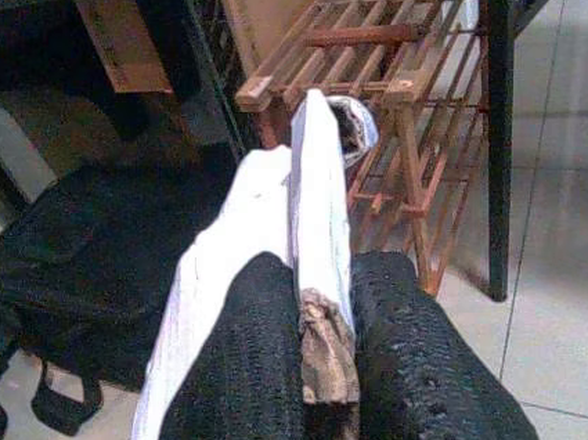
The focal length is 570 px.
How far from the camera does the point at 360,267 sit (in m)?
0.084

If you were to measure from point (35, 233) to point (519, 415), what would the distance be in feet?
3.692

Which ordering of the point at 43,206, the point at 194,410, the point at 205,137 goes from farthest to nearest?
the point at 43,206 > the point at 205,137 > the point at 194,410

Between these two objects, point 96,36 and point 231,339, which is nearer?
point 231,339

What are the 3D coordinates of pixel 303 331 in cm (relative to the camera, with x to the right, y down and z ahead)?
(0.1, 1.5, 7.7)

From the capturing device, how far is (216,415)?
0.203ft

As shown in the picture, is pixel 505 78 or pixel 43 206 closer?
pixel 505 78

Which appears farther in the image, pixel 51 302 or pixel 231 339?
pixel 51 302

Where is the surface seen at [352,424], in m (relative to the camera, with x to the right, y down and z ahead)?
(0.008, 0.030, 0.082)

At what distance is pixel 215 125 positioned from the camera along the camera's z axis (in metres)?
0.833

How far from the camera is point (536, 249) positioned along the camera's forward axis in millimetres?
1040

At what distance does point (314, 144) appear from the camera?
0.364 ft

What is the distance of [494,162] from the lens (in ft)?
2.627

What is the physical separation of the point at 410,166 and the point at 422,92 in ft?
0.328

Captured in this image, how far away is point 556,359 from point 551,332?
4.8 centimetres

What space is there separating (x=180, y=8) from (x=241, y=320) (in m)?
0.716

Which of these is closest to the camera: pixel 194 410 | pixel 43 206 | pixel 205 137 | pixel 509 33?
pixel 194 410

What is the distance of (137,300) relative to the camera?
846 millimetres

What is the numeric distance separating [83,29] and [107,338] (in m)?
0.544

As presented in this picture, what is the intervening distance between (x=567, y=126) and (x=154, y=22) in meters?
0.936

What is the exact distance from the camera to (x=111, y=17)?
878 mm

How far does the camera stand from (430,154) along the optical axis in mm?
893

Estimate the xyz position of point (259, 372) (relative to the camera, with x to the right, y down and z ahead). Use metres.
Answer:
(-0.004, 0.018, 0.065)
